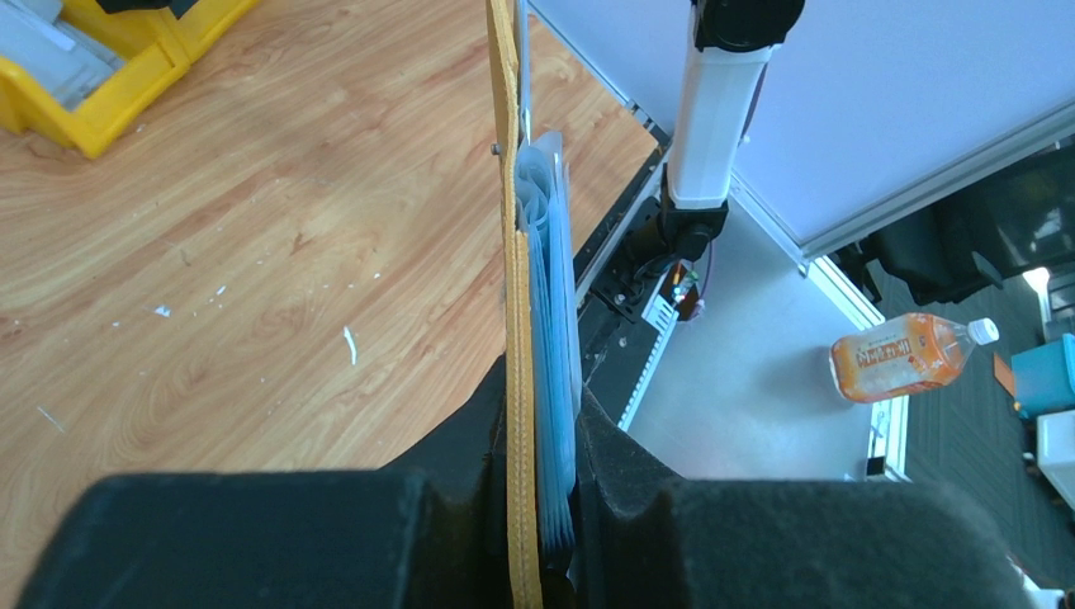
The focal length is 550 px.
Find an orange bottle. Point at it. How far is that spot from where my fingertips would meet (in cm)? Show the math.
Where the fingertips would meet: at (544, 378), depth ≈ 14.9 cm
Orange bottle: at (905, 358), depth ≈ 72.7 cm
Ahead = object depth − fingertip depth = 72.7 − 14.9 = 57.8 cm
Right of the fingertips ≈ 48.1 cm
Down from the fingertips ≈ 4.6 cm
Straight-line distance = √(ahead² + right² + down²) = √(57.8² + 48.1² + 4.6²) = 75.3 cm
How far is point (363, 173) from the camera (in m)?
0.532
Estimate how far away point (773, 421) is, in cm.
72.0
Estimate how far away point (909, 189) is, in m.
0.780
